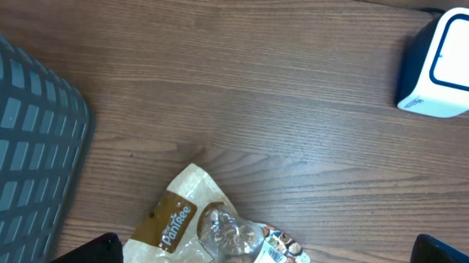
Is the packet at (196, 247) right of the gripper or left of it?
left
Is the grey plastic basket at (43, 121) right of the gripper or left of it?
left
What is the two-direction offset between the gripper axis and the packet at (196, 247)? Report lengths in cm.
Go 8.6 cm left and 19.3 cm down.
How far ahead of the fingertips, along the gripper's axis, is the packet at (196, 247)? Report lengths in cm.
Around 19.3 cm forward.
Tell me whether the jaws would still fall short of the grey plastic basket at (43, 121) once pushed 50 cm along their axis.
no
